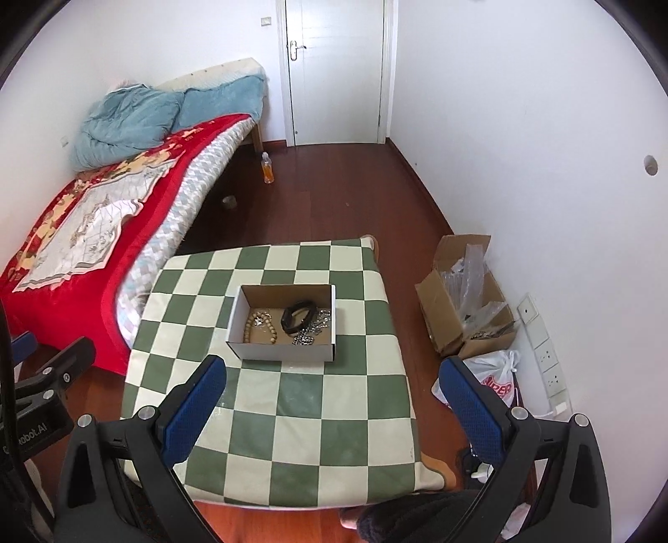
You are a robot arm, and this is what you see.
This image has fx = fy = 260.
<question>please estimate depth for the spot at (x=398, y=227)</question>
<answer>The camera is 54.8 in from the spot at (x=398, y=227).</answer>
<question>The spot at (x=329, y=353): less than 20 in from camera? Yes or no?</question>
<answer>yes</answer>
<question>Please tell me the depth of the spot at (x=195, y=103) as seen from the camera.</question>
<answer>Approximately 58.0 in.</answer>
<question>Give an estimate of the distance between the spot at (x=189, y=103) and the spot at (x=265, y=456).</question>
<answer>It's about 91.2 in.</answer>
<question>Camera-to-spot at (x=189, y=103) range?</question>
<answer>It's 57.5 in away.</answer>
<question>Give the depth of the spot at (x=497, y=320) relative to the camera.</question>
<answer>Approximately 30.7 in.</answer>
